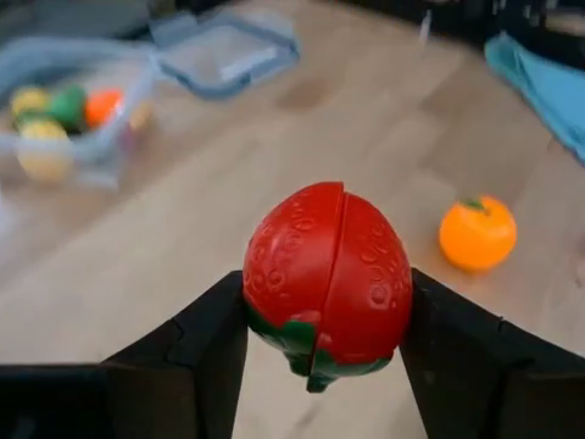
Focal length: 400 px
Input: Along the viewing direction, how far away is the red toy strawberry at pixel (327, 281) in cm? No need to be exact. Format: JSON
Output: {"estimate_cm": 8}
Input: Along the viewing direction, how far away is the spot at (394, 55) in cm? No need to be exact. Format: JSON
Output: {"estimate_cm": 55}
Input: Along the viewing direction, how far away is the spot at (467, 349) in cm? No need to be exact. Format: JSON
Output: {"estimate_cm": 7}
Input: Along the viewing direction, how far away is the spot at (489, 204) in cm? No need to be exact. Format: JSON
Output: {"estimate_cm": 30}
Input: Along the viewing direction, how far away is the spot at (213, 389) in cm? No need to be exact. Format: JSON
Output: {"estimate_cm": 7}
